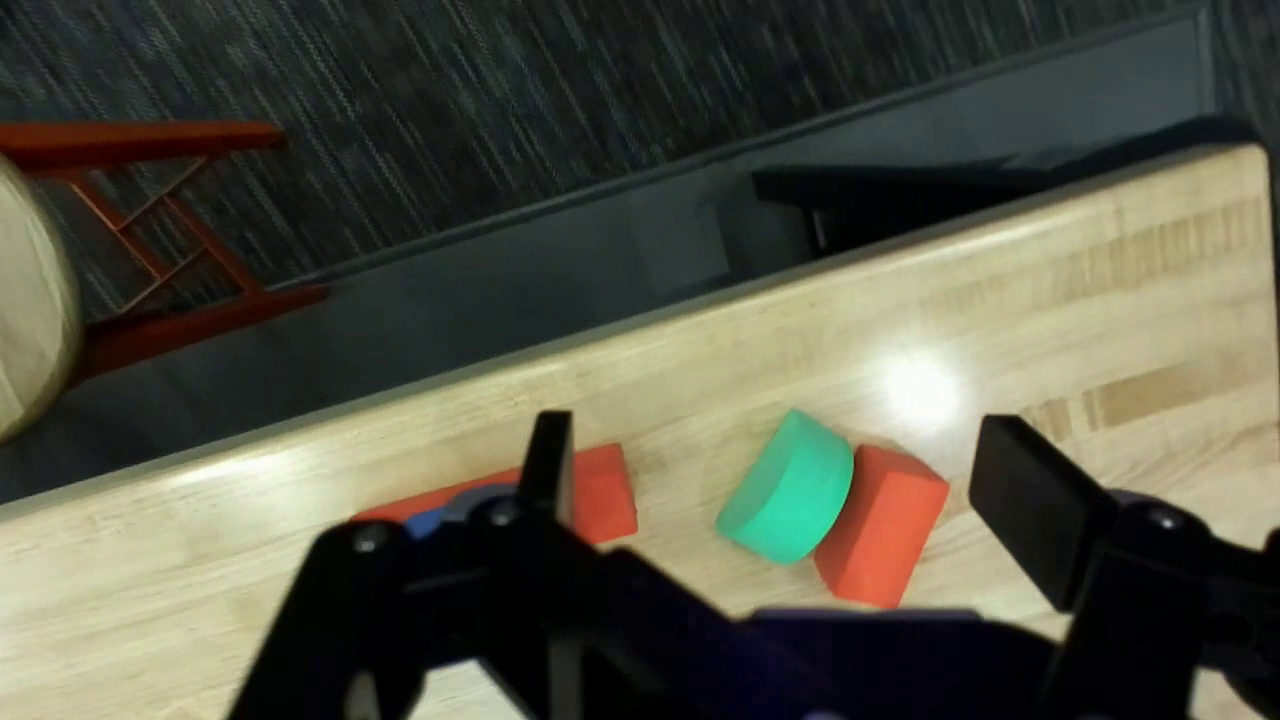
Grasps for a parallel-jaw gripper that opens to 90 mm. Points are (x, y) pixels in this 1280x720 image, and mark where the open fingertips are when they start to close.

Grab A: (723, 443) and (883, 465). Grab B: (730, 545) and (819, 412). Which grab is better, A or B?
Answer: B

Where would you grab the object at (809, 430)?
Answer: [[744, 551], [835, 420]]

